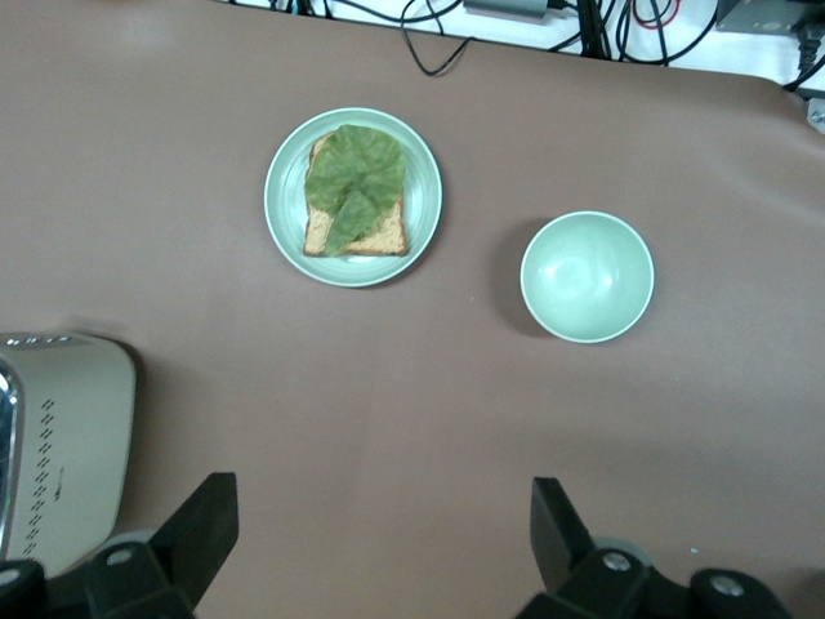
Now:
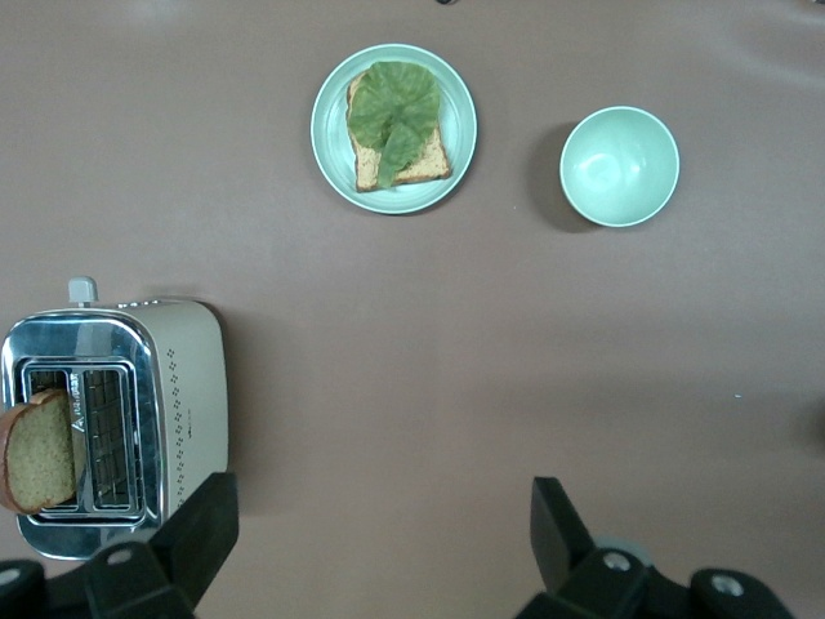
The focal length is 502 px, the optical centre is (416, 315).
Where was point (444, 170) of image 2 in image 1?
[399, 248]
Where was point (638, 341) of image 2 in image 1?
[587, 468]
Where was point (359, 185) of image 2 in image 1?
[306, 248]
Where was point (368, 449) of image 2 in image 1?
[271, 534]
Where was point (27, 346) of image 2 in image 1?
out of view
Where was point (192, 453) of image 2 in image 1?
[56, 518]
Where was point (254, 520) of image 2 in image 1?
hidden
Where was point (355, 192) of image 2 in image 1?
[302, 255]
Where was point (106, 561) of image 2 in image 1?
on the gripper
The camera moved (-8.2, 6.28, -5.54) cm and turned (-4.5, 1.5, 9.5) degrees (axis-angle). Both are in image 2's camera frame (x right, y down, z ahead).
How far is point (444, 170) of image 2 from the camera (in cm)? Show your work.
In image 1: (399, 248)
Lens distortion: small
Corrected for the turn = (399, 248) rotated by (4.5, -1.5, -9.5) degrees = (371, 212)
Shift in x = 371 − 444 = -73 px
Pixels from centre = 371 − 416 = -45 px
Depth = (focal length × move right − pixels from centre × move ahead) ÷ shift = (502 × (-8.2) − (-45) × (-5.54)) ÷ (-73) = (-4116.4 − 249.3) ÷ (-73) = -4365.7 ÷ (-73) = 59.8 cm
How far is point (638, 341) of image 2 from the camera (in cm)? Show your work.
In image 1: (587, 468)
Lens distortion: small
Corrected for the turn = (587, 468) rotated by (4.5, -1.5, -9.5) degrees = (589, 397)
Shift in y = 397 − 341 = 56 px
Pixels from centre = 397 − 315 = 82 px
Depth = (focal length × move down − pixels from centre × move ahead) ÷ shift = (502 × 6.28 − 82 × (-5.54)) ÷ 56 = (3152.56 − (-454.28)) ÷ 56 = 3606.84 ÷ 56 = 64.4 cm
